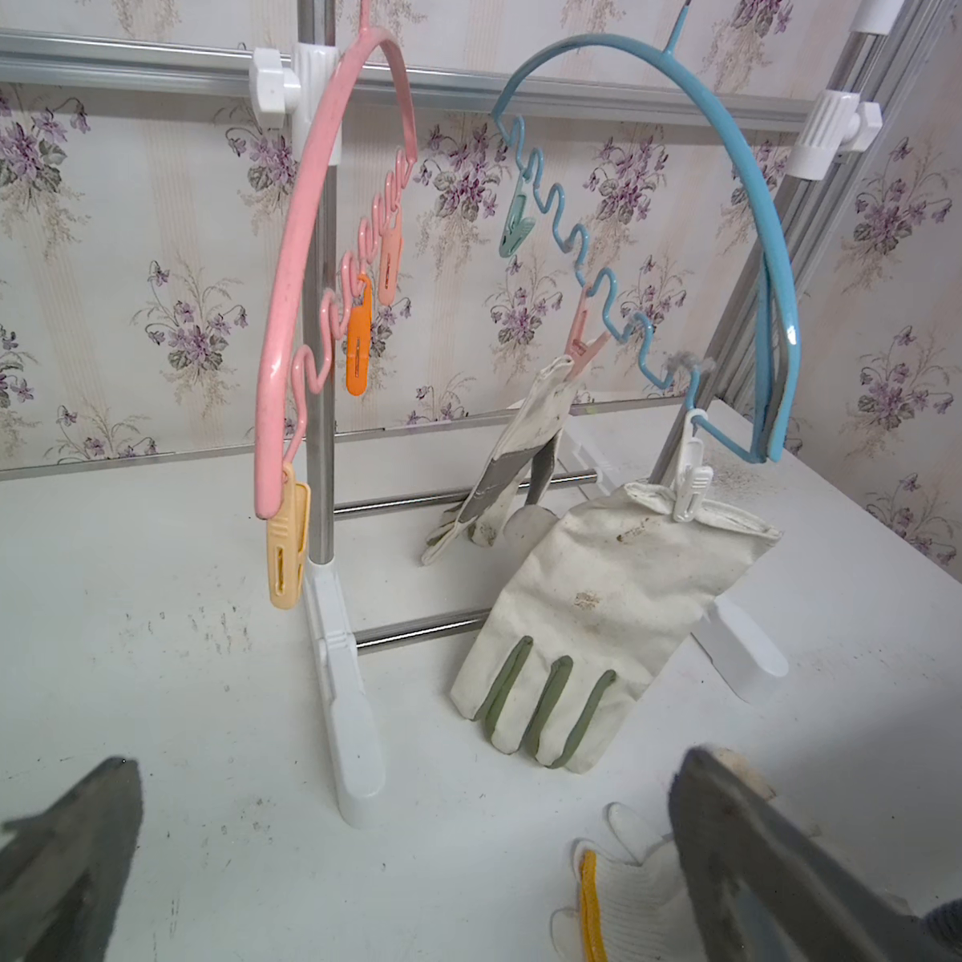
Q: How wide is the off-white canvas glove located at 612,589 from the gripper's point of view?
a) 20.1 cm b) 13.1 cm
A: b
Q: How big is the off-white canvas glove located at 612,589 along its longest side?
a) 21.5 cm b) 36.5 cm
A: a
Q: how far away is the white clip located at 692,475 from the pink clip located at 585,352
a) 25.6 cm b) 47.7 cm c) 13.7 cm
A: c
